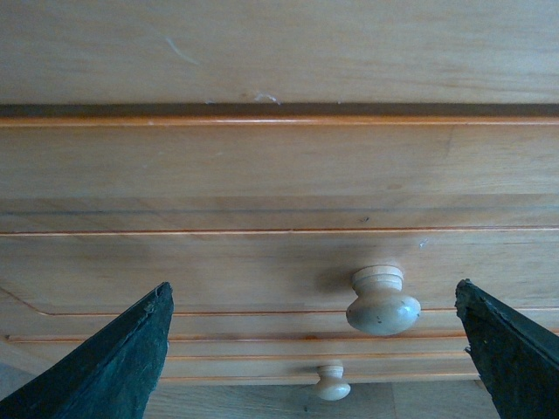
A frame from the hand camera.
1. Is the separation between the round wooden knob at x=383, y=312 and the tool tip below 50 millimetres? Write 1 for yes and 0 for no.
1
